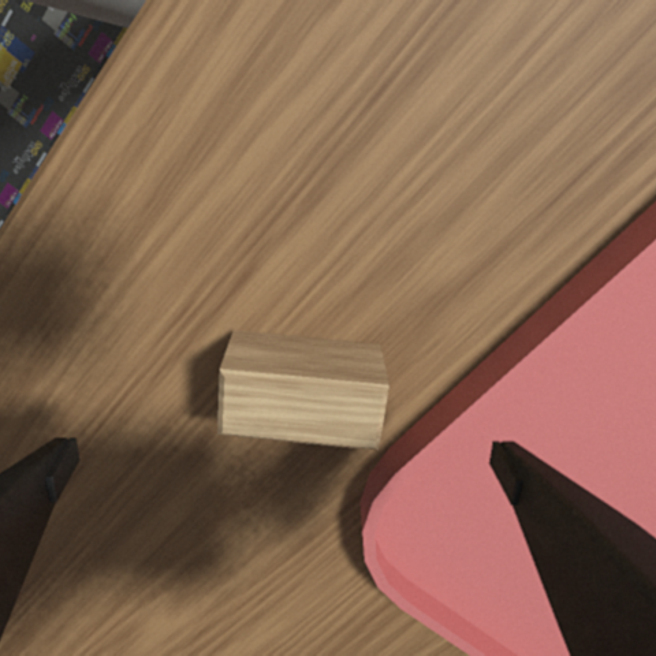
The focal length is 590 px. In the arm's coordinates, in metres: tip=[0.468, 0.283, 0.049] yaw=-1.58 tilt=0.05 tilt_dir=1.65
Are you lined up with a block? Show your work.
Block: pixel (302, 390)
Spot straight below the gripper: (288, 408)
Offset right in the picture ≈ 0.004 m
Offset up in the picture ≈ 0.005 m
Picture right, in the arm's axes = (cos(yaw), sin(yaw)) = (cos(-1.58), sin(-1.58)) = (-0.009, -1.000)
Picture up, in the arm's axes = (-sin(yaw), cos(yaw)) = (1.000, -0.009)
Move = offset right * picture right + offset up * picture up = 0.004 * (-0.009, -1.000) + 0.005 * (1.000, -0.009) = (0.005, -0.004) m
Target = tip + move = (0.468, 0.283) + (0.005, -0.004) = (0.473, 0.279) m
Distance to move = sqrt(0.005^2 + (-0.004)^2) = 0.006 m
Lined up (within 0.02 m)? 0.006 < 0.02, so yes
